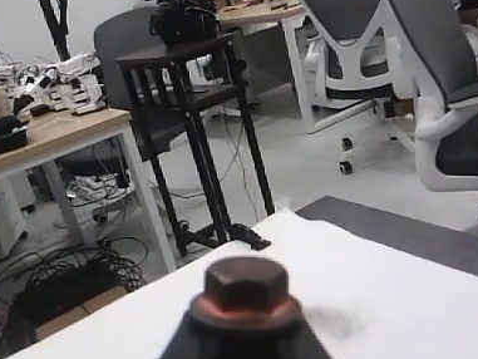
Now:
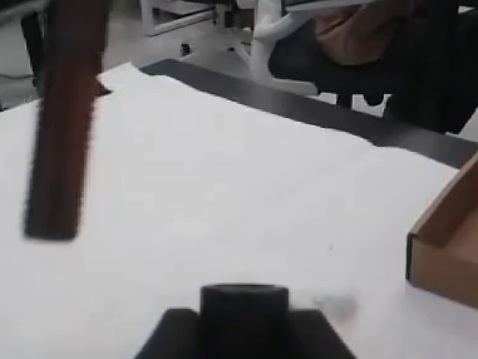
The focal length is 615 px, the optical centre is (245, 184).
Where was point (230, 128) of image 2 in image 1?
[401, 289]
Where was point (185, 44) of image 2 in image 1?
[346, 138]
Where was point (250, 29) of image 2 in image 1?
[411, 118]
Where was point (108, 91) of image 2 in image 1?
[267, 242]
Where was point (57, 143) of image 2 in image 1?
moved
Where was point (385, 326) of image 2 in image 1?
out of view
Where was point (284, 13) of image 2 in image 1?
[447, 109]
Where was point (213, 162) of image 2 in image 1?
[386, 339]
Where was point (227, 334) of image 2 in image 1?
moved
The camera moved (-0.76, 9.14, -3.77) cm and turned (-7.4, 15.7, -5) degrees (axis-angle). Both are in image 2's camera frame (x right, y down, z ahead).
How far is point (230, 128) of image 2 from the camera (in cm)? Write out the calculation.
Match in image 1: (401, 289)
Lens distortion: small
With the camera's turn undone = (401, 289) rotated by (7.4, -15.7, 5) degrees = (222, 212)
Disparity in y = 212 − 128 = 84 px
Pixels from centre = 212 − 184 = 28 px
Depth = (focal length × move down − pixels from centre × move ahead) / disparity = (615 × 9.14 − 28 × (-3.77)) / 84 = (5621.1 − (-105.56)) / 84 = 5726.66 / 84 = 68.2 cm
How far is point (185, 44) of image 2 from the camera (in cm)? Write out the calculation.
Match in image 1: (346, 138)
Lens distortion: small
With the camera's turn undone = (346, 138) rotated by (7.4, -15.7, 5) degrees = (184, 59)
Disparity in y = 59 − 44 = 15 px
Pixels from centre = 59 − 184 = -125 px
Depth = (focal length × move down − pixels from centre × move ahead) / disparity = (615 × 9.14 − (-125) × (-3.77)) / 15 = (5621.1 − 471.25) / 15 = 5149.85 / 15 = 343.3 cm
